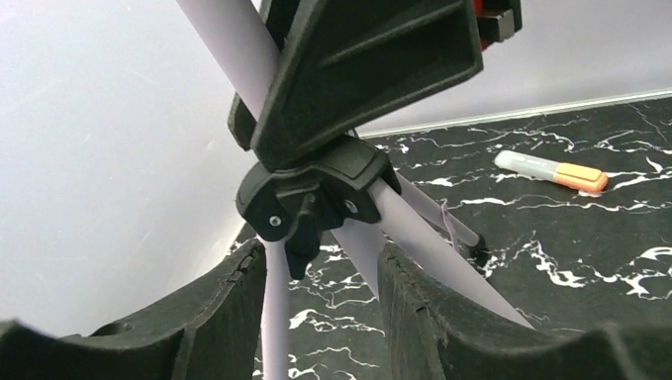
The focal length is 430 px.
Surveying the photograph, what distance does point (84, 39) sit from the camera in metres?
0.51

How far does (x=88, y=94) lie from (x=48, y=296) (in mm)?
237

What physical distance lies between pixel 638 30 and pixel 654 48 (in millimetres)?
32

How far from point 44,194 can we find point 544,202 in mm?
537

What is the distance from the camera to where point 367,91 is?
141 mm

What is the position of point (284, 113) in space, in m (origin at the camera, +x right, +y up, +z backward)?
(-0.016, 0.024, -0.133)

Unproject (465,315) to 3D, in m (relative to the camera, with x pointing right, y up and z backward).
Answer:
(0.025, -0.024, -0.082)

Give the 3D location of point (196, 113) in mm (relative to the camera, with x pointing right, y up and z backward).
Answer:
(-208, 114, -635)

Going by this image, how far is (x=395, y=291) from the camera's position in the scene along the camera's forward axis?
10.6 cm

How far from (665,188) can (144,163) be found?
58.3 centimetres

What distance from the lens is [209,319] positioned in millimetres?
78

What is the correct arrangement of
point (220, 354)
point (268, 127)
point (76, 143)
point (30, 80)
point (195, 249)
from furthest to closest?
point (195, 249) → point (76, 143) → point (30, 80) → point (268, 127) → point (220, 354)

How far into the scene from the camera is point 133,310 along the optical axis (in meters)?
0.53

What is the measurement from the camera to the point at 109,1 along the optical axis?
21.13 inches

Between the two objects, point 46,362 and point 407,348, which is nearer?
point 46,362

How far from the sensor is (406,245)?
151mm

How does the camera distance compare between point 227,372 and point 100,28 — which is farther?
point 100,28

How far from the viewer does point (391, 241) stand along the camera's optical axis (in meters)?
0.16

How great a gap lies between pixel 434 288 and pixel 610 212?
1.285 ft

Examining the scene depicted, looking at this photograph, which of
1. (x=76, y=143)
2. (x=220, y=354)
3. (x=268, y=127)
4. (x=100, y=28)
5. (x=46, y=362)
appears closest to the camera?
(x=46, y=362)

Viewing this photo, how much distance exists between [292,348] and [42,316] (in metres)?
0.27

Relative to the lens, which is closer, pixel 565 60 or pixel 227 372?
pixel 227 372

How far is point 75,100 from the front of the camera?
0.49 m
